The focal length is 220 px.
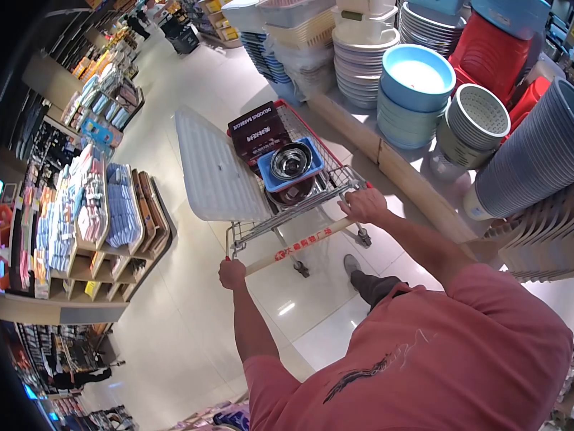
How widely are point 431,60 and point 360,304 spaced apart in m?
1.400

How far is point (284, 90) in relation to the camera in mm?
1669

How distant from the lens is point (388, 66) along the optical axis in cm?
69.7

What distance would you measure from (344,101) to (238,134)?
74.1cm

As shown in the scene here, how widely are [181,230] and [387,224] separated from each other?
6.370ft

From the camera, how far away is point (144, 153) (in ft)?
8.353

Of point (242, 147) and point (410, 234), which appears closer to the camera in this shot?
point (410, 234)

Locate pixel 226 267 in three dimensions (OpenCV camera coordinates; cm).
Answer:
(-18.1, 15.1, 62.5)

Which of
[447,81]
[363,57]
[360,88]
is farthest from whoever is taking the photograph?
[360,88]

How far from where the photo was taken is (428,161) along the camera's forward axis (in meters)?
1.012

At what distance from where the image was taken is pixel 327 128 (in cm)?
169.2

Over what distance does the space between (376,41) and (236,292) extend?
1136 mm

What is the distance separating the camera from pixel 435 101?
2.180 ft

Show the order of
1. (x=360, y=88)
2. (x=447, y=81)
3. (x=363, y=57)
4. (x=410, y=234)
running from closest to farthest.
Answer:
(x=410, y=234)
(x=447, y=81)
(x=363, y=57)
(x=360, y=88)

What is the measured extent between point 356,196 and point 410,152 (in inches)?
30.95

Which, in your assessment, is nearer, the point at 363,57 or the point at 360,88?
the point at 363,57

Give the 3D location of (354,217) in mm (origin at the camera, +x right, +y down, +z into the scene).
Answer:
(177, 4, 561)

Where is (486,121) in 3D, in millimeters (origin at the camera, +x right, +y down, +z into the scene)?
(851, -428, 593)

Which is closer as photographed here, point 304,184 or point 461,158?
point 461,158

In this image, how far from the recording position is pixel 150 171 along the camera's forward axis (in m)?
2.508

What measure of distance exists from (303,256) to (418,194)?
35.12 inches

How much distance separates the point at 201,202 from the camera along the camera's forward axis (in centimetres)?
63.3

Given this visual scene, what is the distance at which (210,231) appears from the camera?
1.863 metres
